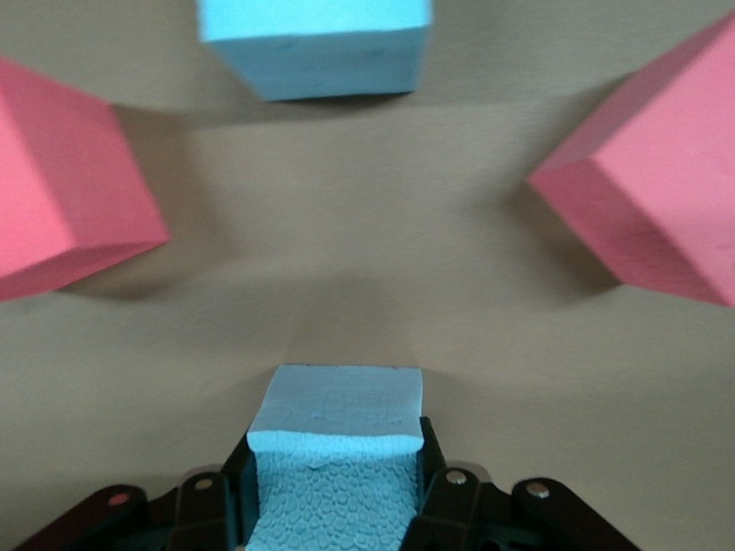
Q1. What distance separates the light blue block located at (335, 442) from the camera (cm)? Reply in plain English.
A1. Measured from the camera, the light blue block located at (335, 442) is 12.7 centimetres away.

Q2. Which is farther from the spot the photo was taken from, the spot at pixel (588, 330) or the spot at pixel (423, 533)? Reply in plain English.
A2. When the spot at pixel (588, 330) and the spot at pixel (423, 533) are compared by camera distance, the farther is the spot at pixel (588, 330).

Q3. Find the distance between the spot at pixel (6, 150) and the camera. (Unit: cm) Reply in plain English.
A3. Along the camera's viewing axis, the spot at pixel (6, 150) is 12.3 centimetres out.

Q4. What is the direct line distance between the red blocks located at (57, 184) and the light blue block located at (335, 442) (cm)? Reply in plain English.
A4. A string stretched from the red blocks located at (57, 184) to the light blue block located at (335, 442) would measure 11.2 centimetres.

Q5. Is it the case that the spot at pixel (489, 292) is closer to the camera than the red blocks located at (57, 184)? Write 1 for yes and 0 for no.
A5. 0

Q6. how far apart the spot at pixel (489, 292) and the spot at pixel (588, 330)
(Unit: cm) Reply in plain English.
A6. In the real scene, the spot at pixel (489, 292) and the spot at pixel (588, 330) are separated by 4.4 centimetres, point to point.

